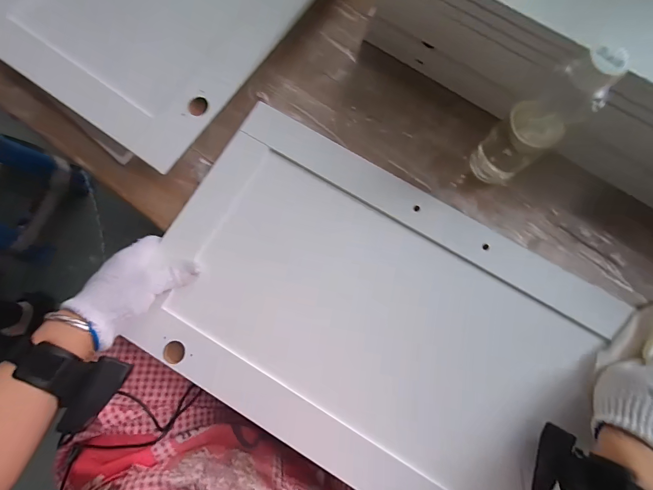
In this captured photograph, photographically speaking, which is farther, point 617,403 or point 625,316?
point 625,316

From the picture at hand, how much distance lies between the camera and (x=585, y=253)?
0.433m

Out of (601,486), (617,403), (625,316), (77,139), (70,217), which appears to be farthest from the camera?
(70,217)

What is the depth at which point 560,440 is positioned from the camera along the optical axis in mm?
340

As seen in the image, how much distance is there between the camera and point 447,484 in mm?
413

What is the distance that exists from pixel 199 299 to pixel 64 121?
0.967 ft

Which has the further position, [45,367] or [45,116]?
[45,116]

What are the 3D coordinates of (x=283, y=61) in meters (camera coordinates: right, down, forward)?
(-0.062, -0.265, 0.486)

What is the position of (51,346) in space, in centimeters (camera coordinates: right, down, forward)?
(-25.6, 9.5, 31.2)

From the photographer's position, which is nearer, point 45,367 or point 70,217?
point 45,367

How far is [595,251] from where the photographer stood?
43.0 centimetres

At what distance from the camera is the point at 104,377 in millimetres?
327

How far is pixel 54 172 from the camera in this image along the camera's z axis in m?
1.118

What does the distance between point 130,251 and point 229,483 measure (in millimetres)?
288

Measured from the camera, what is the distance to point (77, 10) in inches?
18.13

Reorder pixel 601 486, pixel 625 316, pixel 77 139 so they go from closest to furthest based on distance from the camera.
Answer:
1. pixel 601 486
2. pixel 625 316
3. pixel 77 139

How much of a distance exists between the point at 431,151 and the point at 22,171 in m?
1.328

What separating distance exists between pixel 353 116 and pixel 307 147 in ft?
0.266

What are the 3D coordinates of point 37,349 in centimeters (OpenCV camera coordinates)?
(-26.3, 9.5, 30.6)

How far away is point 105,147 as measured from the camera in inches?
17.08

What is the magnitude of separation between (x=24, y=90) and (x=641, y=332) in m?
0.824

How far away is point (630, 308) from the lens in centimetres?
40.1

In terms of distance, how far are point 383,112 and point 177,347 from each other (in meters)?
0.396
